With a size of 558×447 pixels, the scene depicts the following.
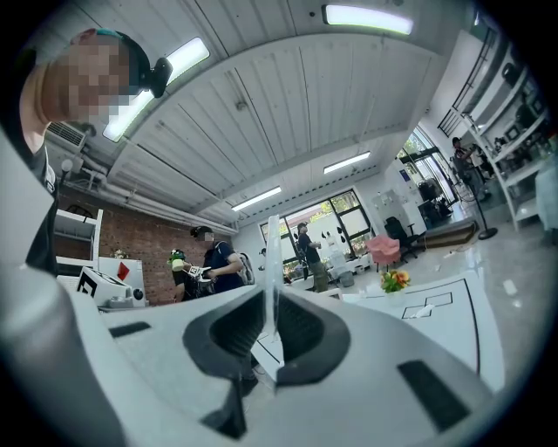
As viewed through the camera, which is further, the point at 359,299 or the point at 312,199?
the point at 312,199

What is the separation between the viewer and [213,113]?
1231mm

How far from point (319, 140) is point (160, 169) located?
2.793 m

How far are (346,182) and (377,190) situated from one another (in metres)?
1.006

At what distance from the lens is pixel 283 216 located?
13.841ft

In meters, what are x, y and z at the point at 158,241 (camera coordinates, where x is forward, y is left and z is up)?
(1.950, 2.160, -0.365)

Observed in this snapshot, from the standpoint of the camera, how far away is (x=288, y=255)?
396.9 cm

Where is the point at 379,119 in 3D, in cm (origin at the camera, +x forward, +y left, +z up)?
(182.6, -209.2, 205.5)

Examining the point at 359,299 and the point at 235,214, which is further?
the point at 235,214

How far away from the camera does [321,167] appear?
297.4 cm

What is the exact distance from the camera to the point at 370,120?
6.038 feet

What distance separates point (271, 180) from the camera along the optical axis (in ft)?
9.607

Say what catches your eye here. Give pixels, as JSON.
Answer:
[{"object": "thin clear wall", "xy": [271, 253]}]

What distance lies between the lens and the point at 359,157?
2.391m

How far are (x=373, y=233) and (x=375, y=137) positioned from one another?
2.667 m

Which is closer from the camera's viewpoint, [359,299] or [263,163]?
[359,299]

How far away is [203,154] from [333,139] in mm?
2367

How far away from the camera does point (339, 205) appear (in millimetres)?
3935
